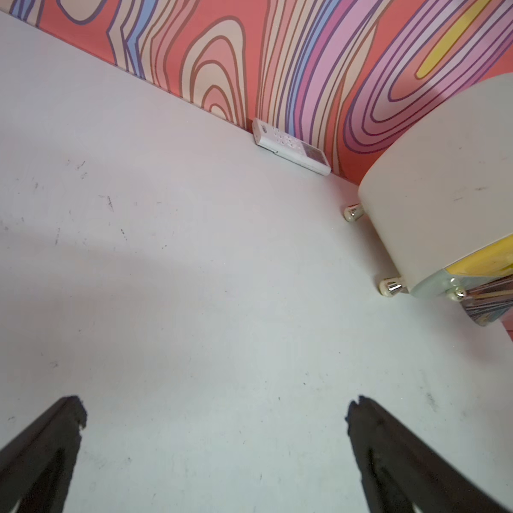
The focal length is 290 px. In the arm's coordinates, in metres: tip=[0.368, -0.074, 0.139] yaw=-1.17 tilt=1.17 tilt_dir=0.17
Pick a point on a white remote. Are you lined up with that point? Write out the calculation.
White remote: at (273, 140)
Where the gripper would land if lowered vertically: (120, 445)
Offset right in the image ≈ 0.157 m
Offset up in the image ≈ 0.382 m
Image right, in the arm's axes = (cos(yaw), sin(yaw)) = (cos(-1.17), sin(-1.17)) = (0.390, -0.921)
Image up, in the arm's axes = (-sin(yaw), cos(yaw)) = (0.921, 0.390)
Move = offset right × image right + offset up × image up = 0.157 × (0.390, -0.921) + 0.382 × (0.921, 0.390) = (0.413, 0.004) m
New position = tip + move = (0.368, -0.074) + (0.413, 0.004) = (0.781, -0.070) m
Distance to move = √(0.413² + 0.004²) = 0.413 m
Lined up (within 0.02 m)? 0.413 ≥ 0.02, so no
